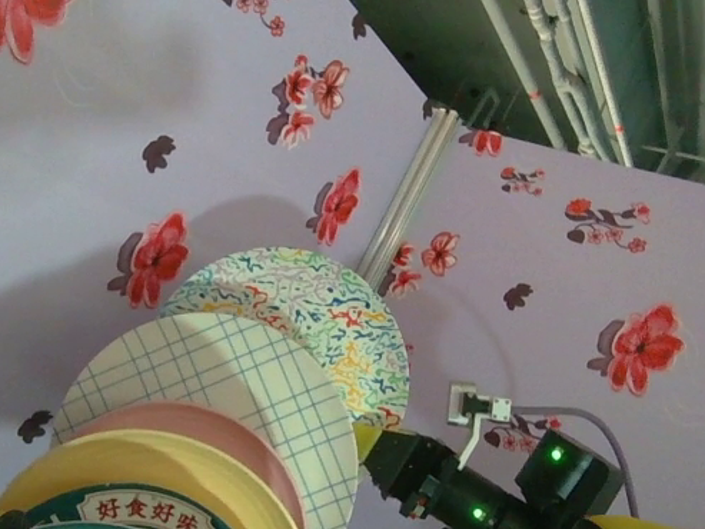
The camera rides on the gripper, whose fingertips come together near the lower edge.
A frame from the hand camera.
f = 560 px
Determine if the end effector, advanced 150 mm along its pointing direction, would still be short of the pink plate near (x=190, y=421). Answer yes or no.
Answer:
yes
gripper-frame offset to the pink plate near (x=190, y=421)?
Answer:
left by 73 mm; down by 158 mm; forward by 222 mm
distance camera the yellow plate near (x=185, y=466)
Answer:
339 mm
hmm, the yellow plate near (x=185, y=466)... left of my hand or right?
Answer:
left
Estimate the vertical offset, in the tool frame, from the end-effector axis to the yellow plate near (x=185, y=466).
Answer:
down by 165 mm
